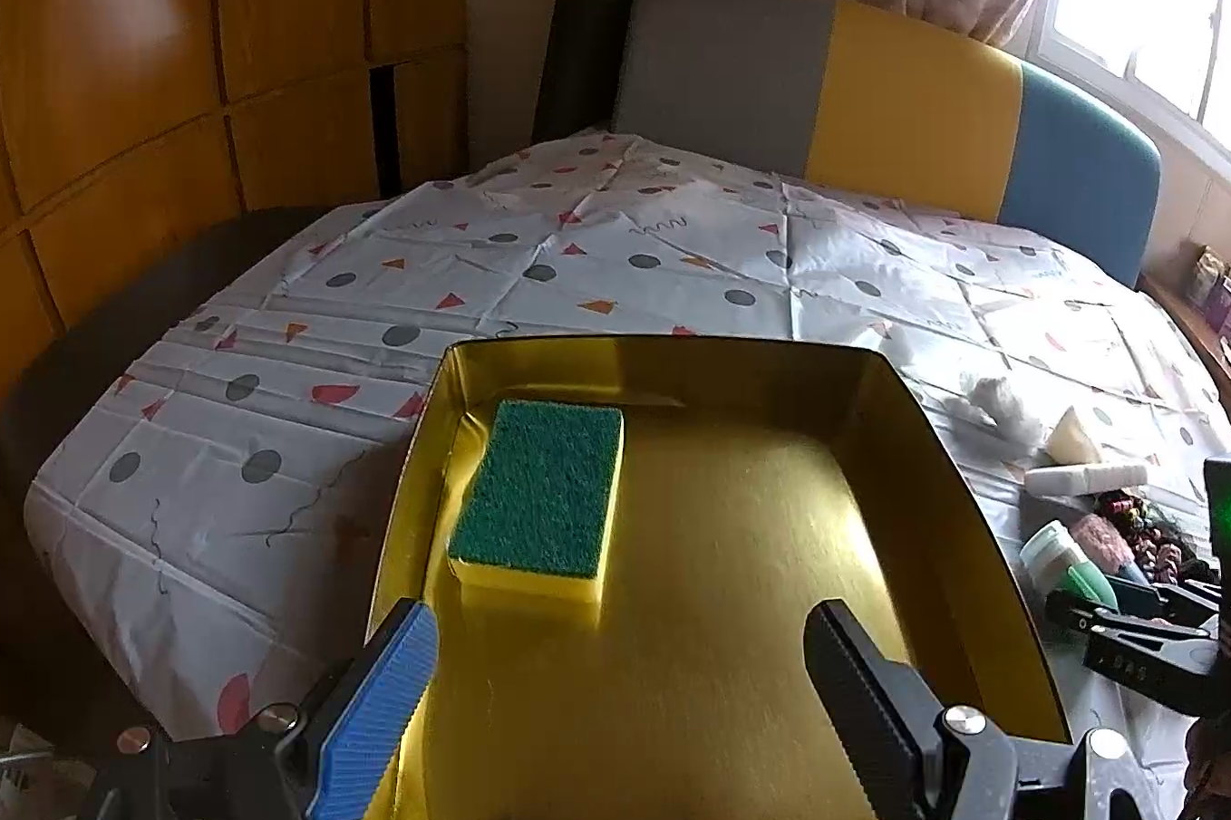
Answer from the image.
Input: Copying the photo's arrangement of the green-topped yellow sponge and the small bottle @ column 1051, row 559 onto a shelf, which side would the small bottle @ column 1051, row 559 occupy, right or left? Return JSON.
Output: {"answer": "right"}
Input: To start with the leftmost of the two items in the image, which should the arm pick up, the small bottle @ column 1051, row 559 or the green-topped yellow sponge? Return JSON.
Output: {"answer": "the green-topped yellow sponge"}
